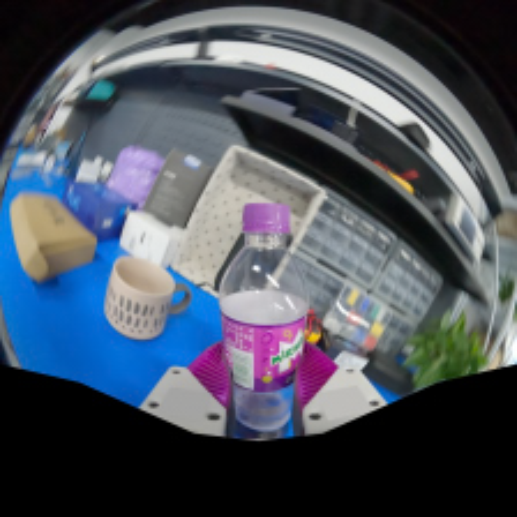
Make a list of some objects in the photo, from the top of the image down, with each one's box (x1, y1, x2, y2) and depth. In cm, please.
1. black shelf: [254, 85, 462, 201]; 50.8 cm
2. black shelf: [222, 97, 489, 302]; 45.8 cm
3. purple bag: [106, 145, 166, 208]; 47.5 cm
4. white polka dot bin: [173, 145, 325, 295]; 50.5 cm
5. dark gray box: [143, 150, 212, 228]; 48.7 cm
6. clear plastic drawer organizer: [302, 194, 395, 289]; 51.7 cm
7. white box: [120, 210, 185, 268]; 42.1 cm
8. clear plastic drawer organizer: [374, 242, 443, 323]; 50.4 cm
9. beige mug: [104, 256, 192, 339]; 20.2 cm

